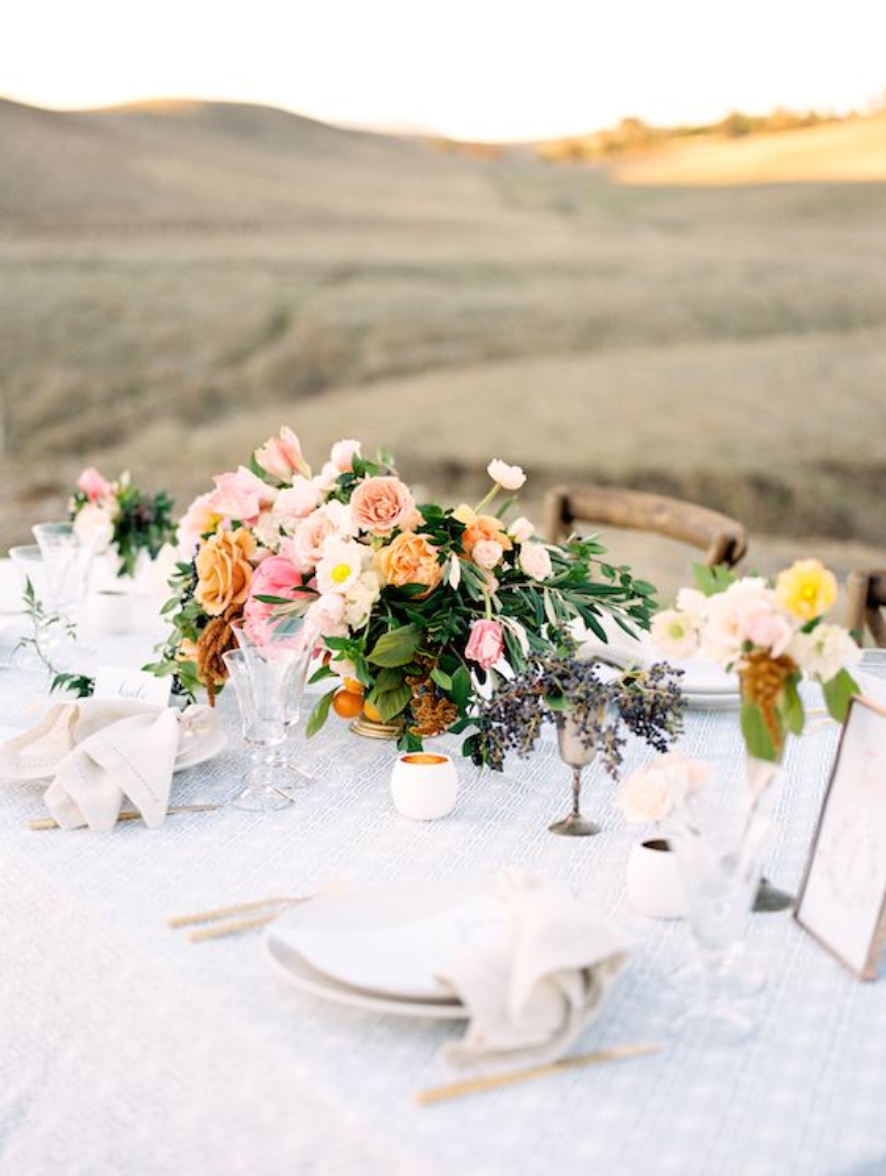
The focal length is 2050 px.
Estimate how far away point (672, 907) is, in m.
1.540
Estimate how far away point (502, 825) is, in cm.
174.7
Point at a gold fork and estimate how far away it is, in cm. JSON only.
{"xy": [240, 915], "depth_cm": 154.0}
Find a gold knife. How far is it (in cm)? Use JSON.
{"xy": [532, 1074], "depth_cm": 130.2}
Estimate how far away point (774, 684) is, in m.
1.508
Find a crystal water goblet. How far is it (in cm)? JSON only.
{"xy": [719, 907], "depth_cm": 138.1}
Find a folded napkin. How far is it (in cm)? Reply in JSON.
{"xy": [533, 976], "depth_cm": 132.4}
